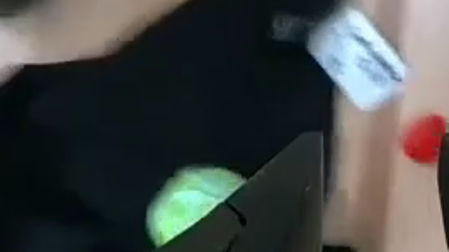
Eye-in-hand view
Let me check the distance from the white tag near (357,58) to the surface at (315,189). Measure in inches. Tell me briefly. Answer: Somewhere around 8.9 inches.
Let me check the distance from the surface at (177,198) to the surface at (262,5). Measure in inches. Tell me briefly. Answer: Somewhere around 4.5 inches.
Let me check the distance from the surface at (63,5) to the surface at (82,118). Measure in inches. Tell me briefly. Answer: Somewhere around 3.0 inches.
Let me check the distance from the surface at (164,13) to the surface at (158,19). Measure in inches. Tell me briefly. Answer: Somewhere around 0.2 inches.
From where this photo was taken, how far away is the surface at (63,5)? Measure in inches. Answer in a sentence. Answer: The depth is 14.0 inches.
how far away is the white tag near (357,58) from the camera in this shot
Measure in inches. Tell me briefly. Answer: 11.7 inches or so.
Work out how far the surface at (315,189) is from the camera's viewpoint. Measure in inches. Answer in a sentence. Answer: It's about 3.4 inches away.
